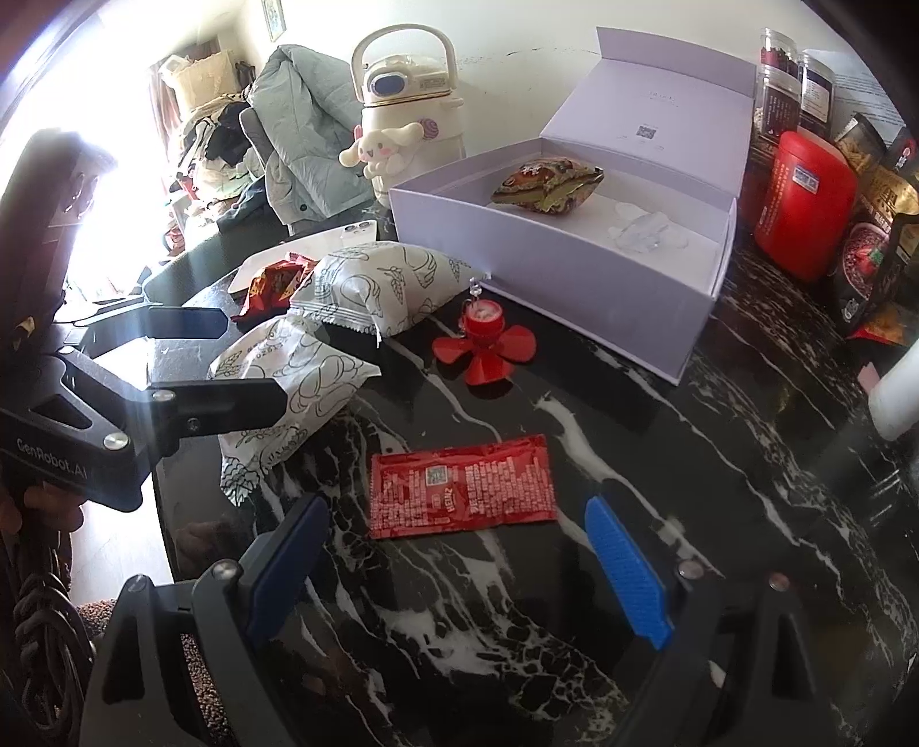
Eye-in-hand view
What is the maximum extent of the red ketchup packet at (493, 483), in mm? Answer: around 78mm
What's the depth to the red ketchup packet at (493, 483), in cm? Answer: It's about 14.2cm away.
